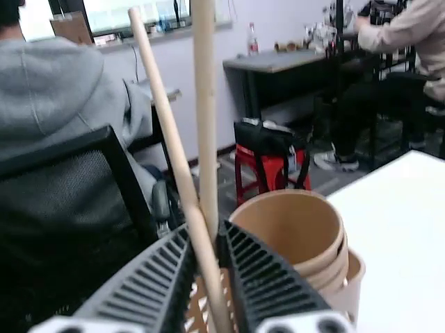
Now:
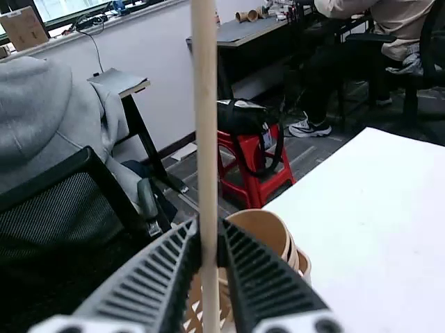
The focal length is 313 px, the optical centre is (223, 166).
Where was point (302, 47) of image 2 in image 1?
[338, 80]
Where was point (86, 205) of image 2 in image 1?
[96, 190]
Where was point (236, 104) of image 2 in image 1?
[264, 125]
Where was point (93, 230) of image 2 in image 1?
[99, 220]
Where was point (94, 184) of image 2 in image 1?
[108, 168]
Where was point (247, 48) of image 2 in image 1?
[281, 77]
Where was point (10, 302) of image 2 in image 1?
out of view
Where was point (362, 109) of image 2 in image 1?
[394, 150]
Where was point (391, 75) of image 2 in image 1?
[431, 116]
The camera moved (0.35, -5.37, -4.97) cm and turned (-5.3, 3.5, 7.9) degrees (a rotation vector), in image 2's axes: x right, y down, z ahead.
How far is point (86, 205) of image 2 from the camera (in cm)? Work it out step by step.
Same point in image 1: (96, 190)
Lens distortion: small
Without the rotation = (96, 190) rotated by (5.3, -3.5, -7.9) degrees = (77, 180)
Shift in y = 180 - 205 = -25 px
Pixels from centre = 180 - 166 = 14 px
Depth = (focal length · move down - pixels from centre · move ahead) / shift = (313 · (-5.37) - 14 · (-4.97)) / (-25) = (-1680.81 - (-69.58)) / (-25) = -1611.23 / (-25) = 64.4 cm
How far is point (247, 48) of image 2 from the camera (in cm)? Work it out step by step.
Same point in image 1: (281, 77)
Lens distortion: small
Without the rotation = (281, 77) rotated by (5.3, -3.5, -7.9) degrees = (248, 40)
Shift in y = 40 - 48 = -8 px, too small to triangulate
Depth by eye ≈ 228.3 cm
